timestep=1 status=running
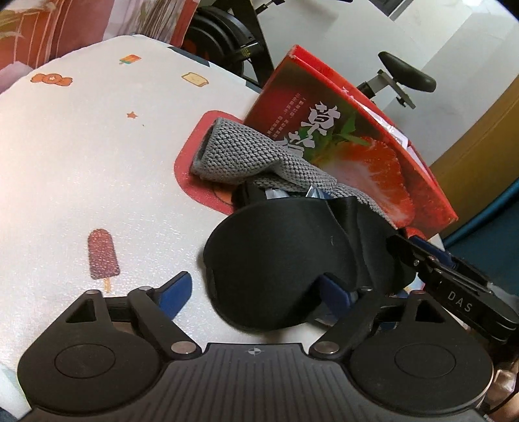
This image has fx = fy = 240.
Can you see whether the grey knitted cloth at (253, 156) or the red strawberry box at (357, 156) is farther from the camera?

The red strawberry box

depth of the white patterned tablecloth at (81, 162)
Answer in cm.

15.9 cm

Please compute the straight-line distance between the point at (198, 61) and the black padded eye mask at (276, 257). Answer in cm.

43.9 cm

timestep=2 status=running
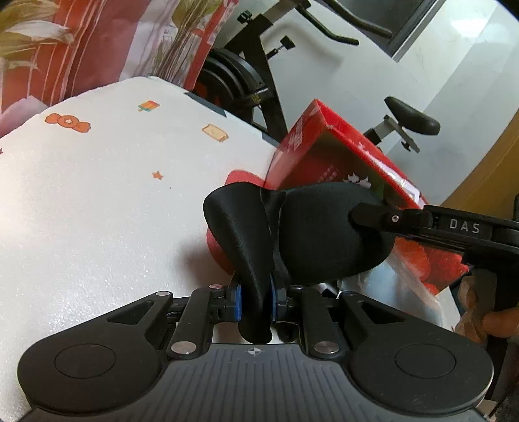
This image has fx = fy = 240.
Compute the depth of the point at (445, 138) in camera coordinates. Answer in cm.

72.5 cm

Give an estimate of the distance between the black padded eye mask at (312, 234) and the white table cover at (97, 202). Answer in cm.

17.4 cm

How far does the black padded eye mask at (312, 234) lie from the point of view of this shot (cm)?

17.5 cm

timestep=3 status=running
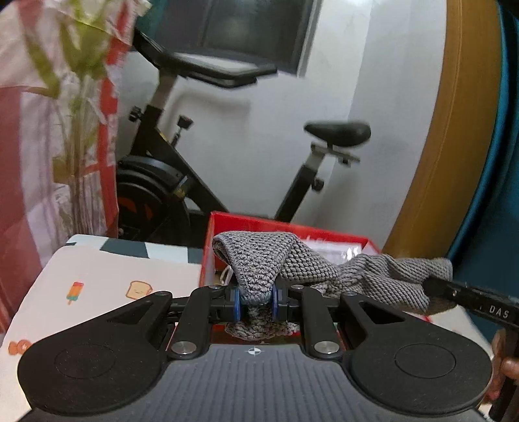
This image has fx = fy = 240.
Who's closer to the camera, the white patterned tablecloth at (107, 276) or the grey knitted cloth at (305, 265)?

The grey knitted cloth

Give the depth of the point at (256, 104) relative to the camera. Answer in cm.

98.0 cm

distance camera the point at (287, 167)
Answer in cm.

112.3 cm

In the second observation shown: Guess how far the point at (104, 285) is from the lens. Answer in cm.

13.4 cm

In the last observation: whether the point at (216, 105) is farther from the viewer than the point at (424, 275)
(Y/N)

Y

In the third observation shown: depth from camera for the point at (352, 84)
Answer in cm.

96.9 cm

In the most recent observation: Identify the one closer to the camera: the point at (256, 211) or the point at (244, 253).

The point at (244, 253)

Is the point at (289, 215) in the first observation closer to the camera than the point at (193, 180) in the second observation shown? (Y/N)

Y

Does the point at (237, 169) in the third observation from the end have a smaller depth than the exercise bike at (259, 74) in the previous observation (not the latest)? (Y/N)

Y

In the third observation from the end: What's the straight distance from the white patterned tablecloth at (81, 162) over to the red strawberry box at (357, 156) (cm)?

26.1 cm

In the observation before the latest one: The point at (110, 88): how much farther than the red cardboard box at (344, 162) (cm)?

8.1 cm

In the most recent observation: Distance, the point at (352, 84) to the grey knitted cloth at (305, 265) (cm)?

114.8 cm

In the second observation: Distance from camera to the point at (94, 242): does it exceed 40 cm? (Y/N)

N

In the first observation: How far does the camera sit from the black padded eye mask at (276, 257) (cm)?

14.6 cm

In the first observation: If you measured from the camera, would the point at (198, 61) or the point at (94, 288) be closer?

The point at (94, 288)

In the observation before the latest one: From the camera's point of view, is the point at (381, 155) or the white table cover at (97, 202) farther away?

The point at (381, 155)

